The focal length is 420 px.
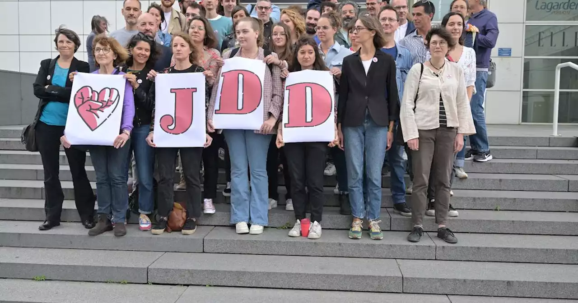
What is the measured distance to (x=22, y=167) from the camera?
639cm

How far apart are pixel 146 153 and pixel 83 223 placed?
120 centimetres

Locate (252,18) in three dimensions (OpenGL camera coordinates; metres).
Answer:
(-0.42, 1.53, -4.75)

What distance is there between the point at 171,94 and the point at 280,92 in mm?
1229

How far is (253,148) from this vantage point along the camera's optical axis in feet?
15.5

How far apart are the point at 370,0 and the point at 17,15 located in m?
12.3

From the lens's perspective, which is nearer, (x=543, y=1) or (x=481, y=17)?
(x=481, y=17)

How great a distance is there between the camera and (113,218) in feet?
16.1

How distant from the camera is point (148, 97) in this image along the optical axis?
4.71 metres

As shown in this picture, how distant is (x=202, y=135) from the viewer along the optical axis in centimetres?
458

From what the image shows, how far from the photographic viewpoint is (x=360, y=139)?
4590 mm

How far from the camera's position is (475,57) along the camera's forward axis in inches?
220

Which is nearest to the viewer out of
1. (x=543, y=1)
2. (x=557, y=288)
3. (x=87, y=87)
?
(x=557, y=288)

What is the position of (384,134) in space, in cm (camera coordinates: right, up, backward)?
(104, 19, -454)

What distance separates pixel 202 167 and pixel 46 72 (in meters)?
2.18

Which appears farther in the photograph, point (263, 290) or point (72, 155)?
point (72, 155)

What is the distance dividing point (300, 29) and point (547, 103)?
9.22 metres

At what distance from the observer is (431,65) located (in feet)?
15.0

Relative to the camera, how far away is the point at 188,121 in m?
4.61

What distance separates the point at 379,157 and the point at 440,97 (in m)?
0.91

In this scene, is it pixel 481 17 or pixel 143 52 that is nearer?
pixel 143 52

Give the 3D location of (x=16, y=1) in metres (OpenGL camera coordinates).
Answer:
(-8.82, 4.87, -13.43)

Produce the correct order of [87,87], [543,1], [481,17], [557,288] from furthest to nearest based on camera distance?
[543,1], [481,17], [87,87], [557,288]
